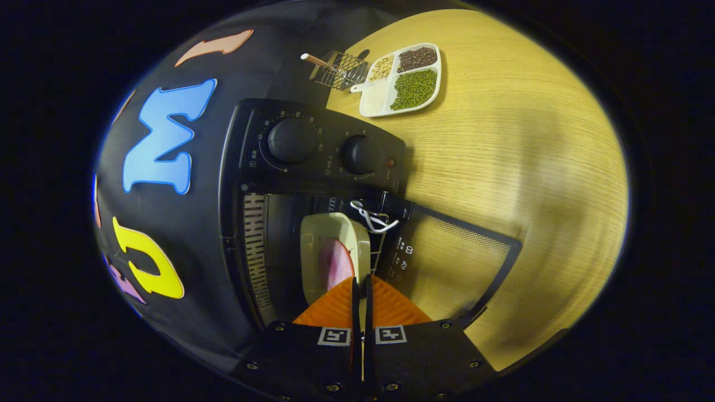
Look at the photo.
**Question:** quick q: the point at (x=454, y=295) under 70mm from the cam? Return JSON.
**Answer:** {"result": false}

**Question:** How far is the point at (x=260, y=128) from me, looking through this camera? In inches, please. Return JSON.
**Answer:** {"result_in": 4.0}

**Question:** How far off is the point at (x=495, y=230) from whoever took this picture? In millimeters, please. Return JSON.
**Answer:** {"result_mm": 128}

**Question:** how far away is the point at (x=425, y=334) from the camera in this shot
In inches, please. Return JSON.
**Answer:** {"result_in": 2.2}

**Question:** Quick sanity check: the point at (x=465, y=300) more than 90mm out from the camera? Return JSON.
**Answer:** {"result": true}

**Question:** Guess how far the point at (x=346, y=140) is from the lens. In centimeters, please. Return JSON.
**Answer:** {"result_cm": 14.6}

